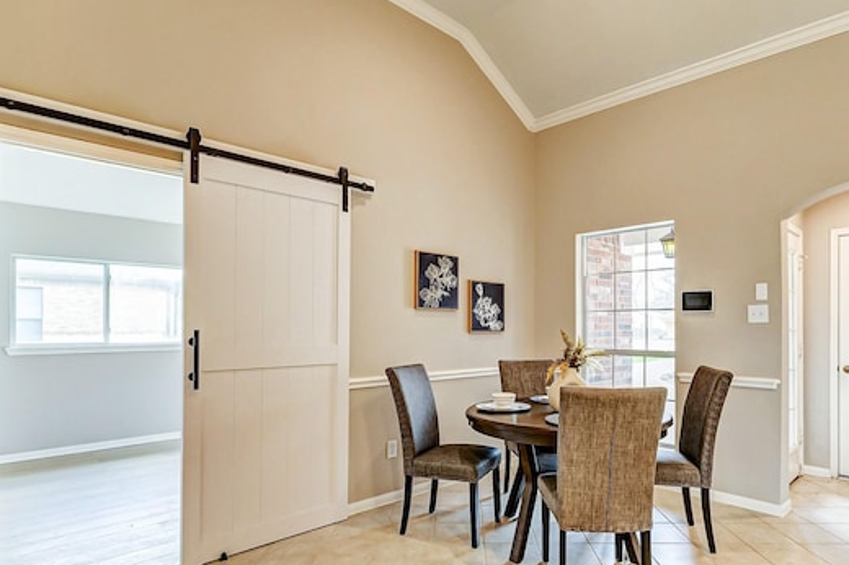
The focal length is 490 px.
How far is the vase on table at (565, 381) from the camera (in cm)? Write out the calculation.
Opposite edges: (548, 403), (580, 373)
True size ≈ 25.6 cm
Size in pixels = √((580 − 548)² + (403 − 373)²) = 44 px
Depth = focal length × true size ÷ size in pixels = 490 × 25.6 ÷ 44 = 285.1 cm
